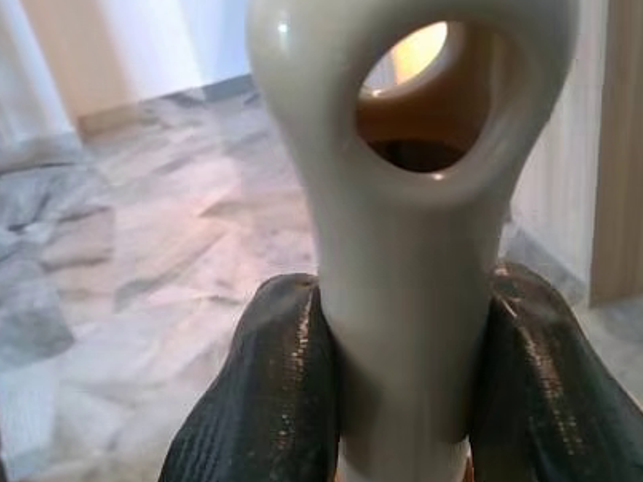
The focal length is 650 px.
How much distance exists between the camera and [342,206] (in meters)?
0.066

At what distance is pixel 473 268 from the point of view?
70mm

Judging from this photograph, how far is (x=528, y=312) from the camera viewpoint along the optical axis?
75 mm

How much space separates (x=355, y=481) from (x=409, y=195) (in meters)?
0.051

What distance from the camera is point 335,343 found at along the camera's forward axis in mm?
80

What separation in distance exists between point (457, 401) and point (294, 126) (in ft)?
0.135

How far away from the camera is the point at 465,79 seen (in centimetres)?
6.6

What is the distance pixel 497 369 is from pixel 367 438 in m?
0.022

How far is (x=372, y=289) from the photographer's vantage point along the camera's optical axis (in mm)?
71

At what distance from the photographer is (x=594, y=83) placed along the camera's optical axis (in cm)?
103.7

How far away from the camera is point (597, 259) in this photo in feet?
3.903

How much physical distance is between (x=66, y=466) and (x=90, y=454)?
0.043 m

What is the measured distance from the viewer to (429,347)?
0.075 metres

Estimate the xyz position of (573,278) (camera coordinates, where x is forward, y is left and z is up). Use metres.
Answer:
(1.295, -0.511, -0.077)

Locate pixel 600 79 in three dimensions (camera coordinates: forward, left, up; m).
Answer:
(1.012, -0.440, 0.254)

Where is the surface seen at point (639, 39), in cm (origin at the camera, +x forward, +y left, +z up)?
(97.6, -48.3, 30.6)

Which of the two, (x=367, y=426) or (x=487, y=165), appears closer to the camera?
(x=487, y=165)

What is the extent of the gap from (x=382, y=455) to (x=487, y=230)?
3.8cm

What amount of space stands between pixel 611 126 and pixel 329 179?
43.47 inches
